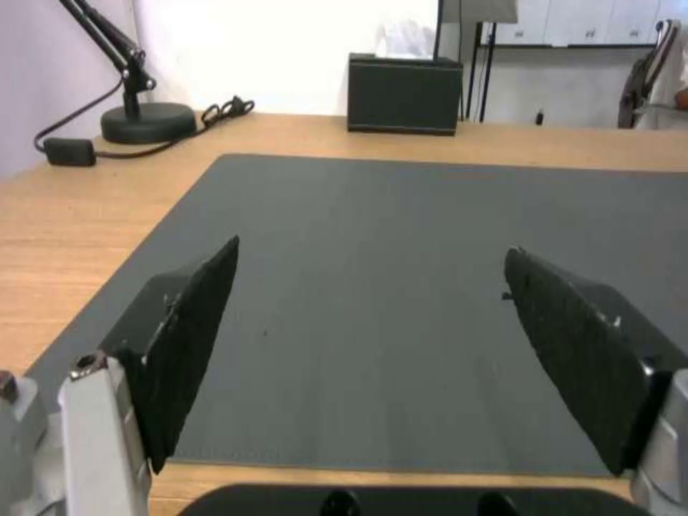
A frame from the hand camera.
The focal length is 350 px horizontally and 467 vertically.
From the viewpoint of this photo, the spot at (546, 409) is 19.4 centimeters away.
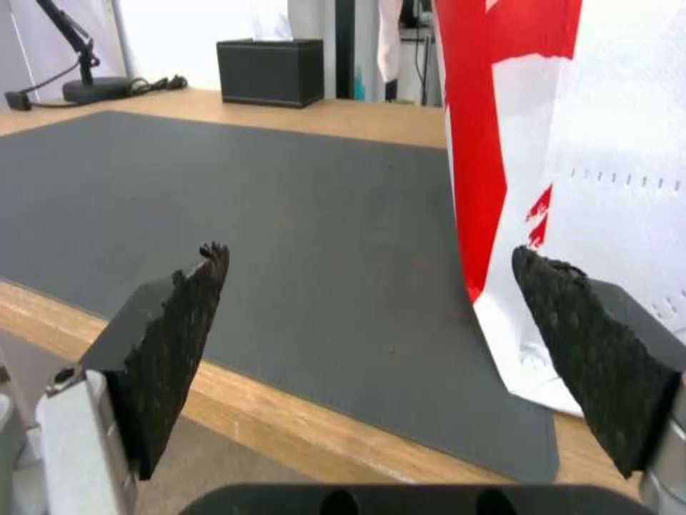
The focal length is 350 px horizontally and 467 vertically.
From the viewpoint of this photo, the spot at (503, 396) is 19.7 centimeters away.
